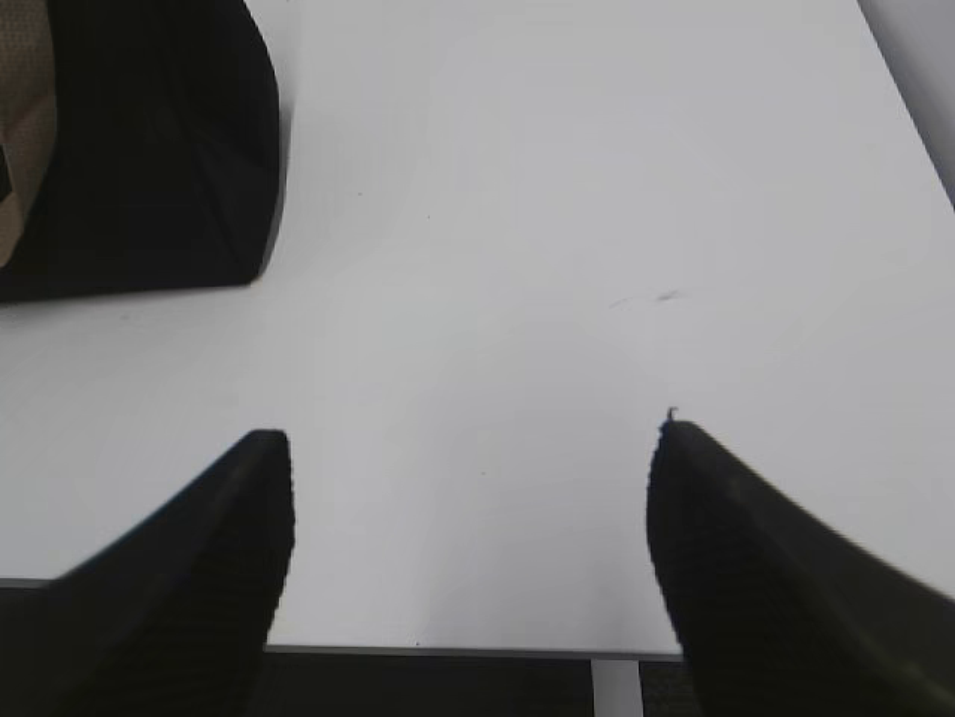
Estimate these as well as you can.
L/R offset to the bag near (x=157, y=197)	Left: 5.9 inches
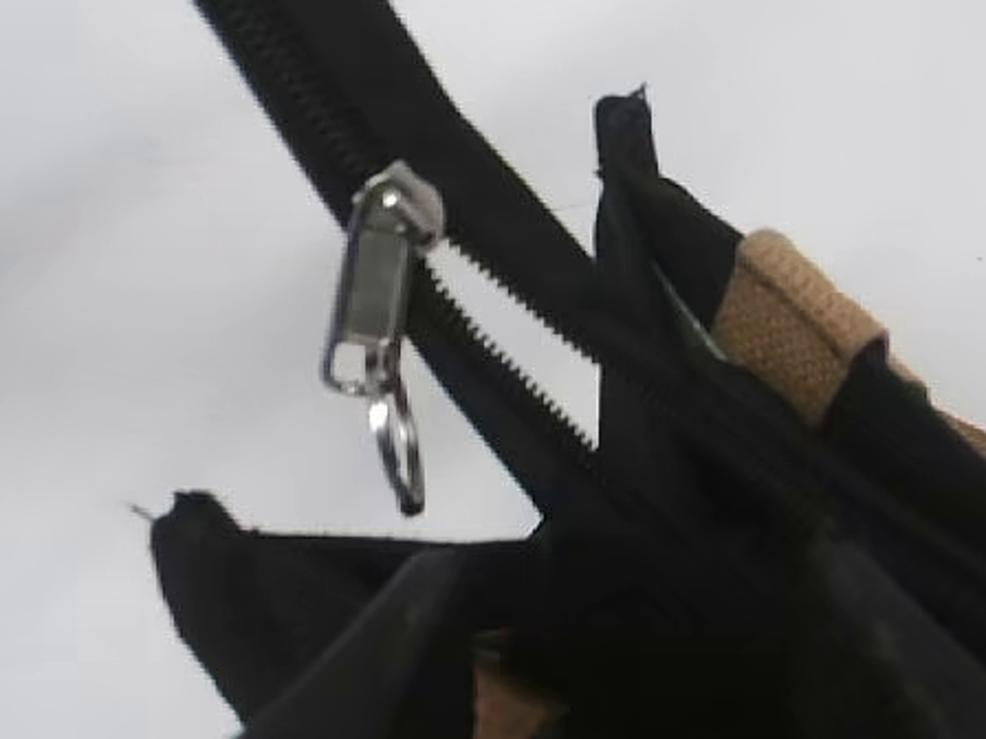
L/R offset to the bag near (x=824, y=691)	Right: 0.7 inches
